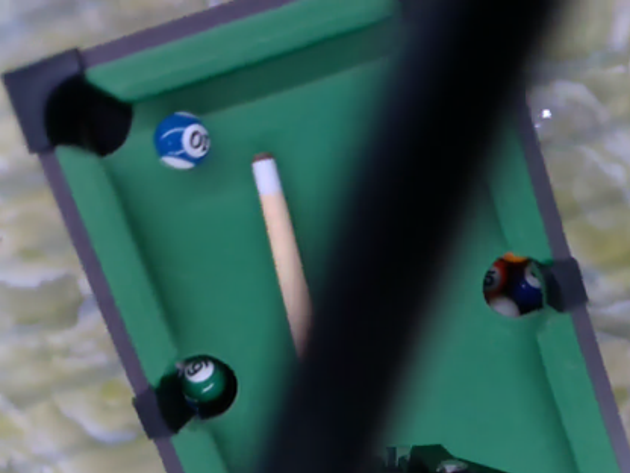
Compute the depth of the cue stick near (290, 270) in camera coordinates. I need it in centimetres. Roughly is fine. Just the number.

34

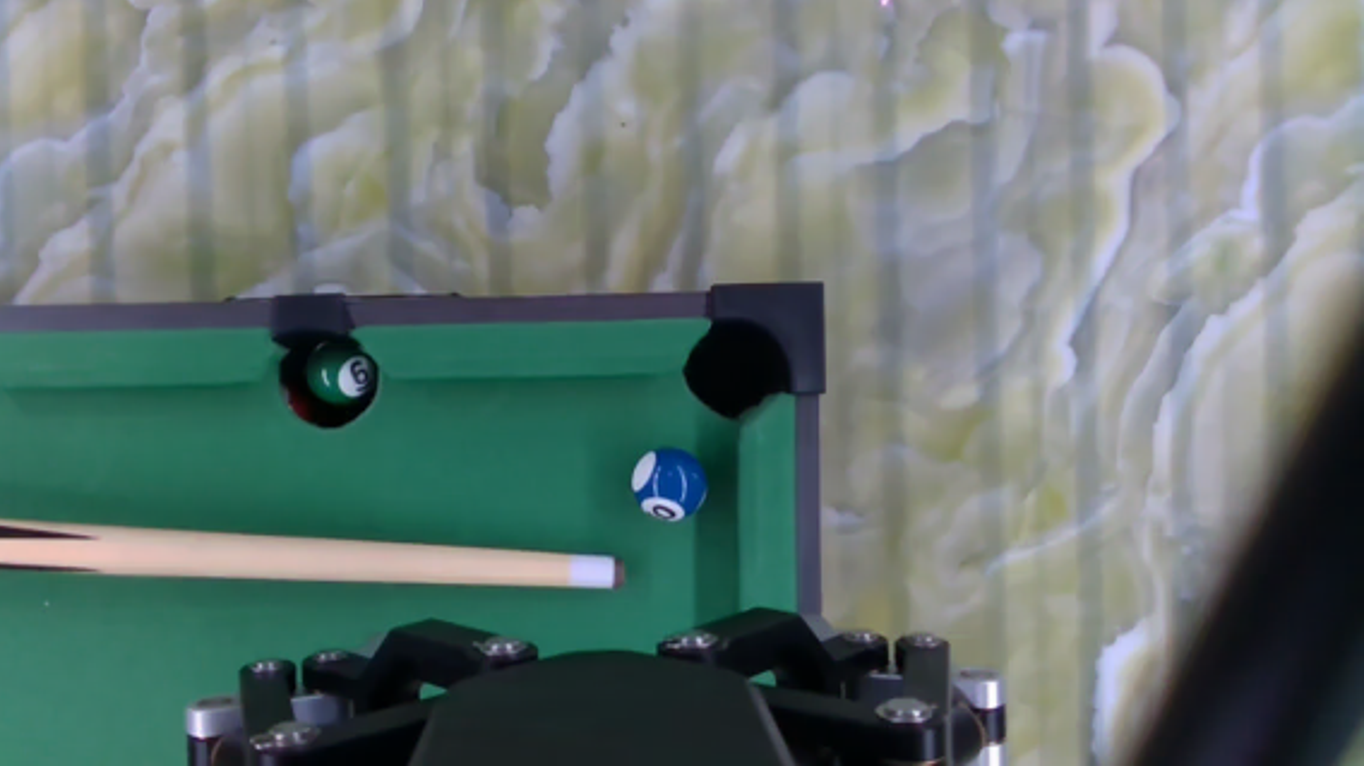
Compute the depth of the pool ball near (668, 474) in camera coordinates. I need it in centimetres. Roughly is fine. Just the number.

37

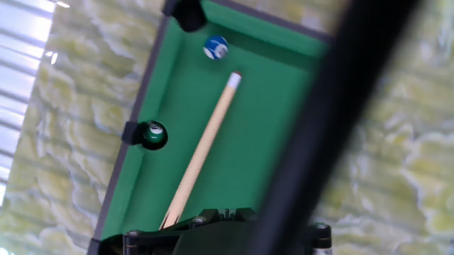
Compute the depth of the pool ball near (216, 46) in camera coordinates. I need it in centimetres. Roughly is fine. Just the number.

34

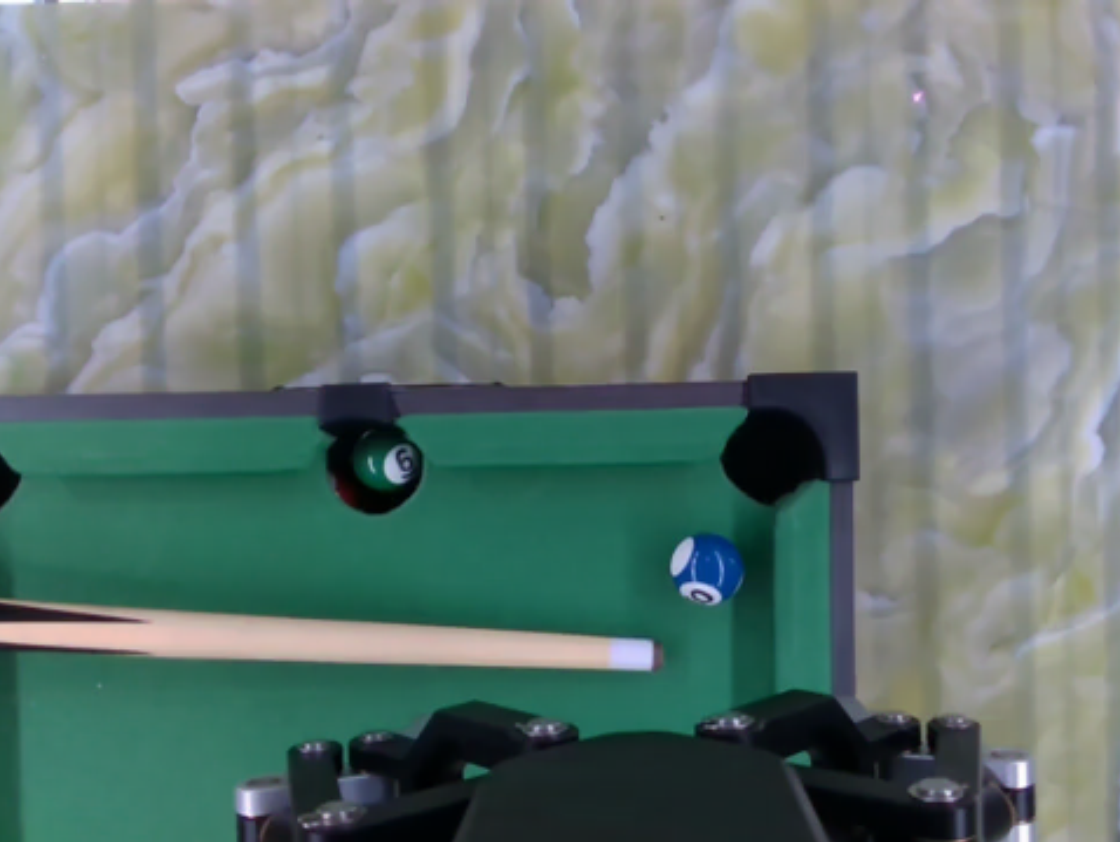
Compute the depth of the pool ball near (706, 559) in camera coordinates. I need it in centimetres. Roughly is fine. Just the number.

37

